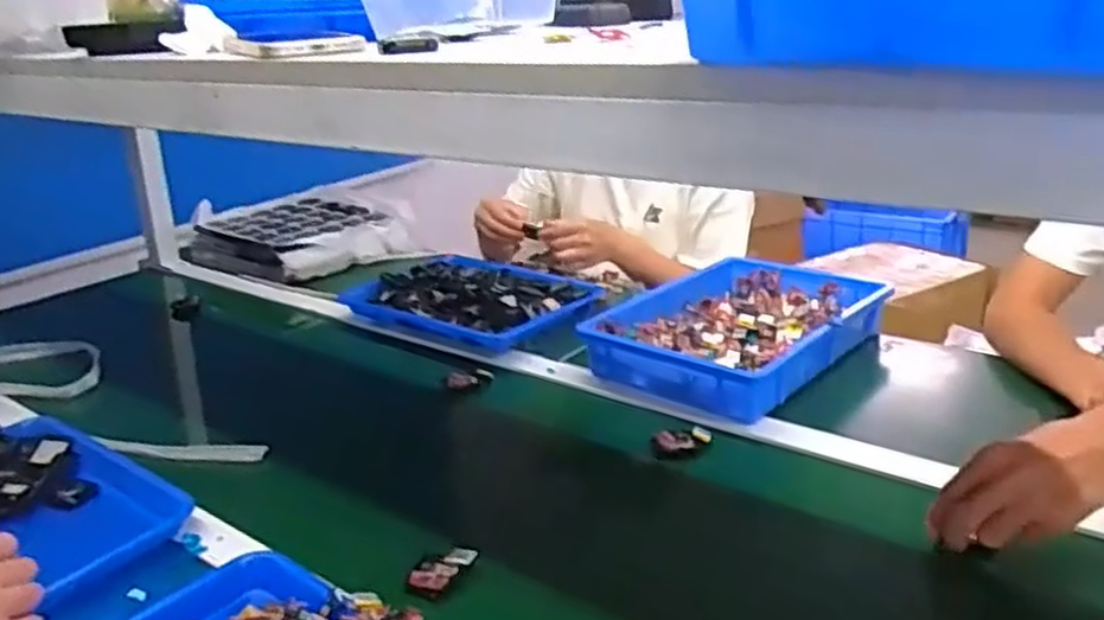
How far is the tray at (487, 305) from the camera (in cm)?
128.6
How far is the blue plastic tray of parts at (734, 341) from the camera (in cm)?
111.1
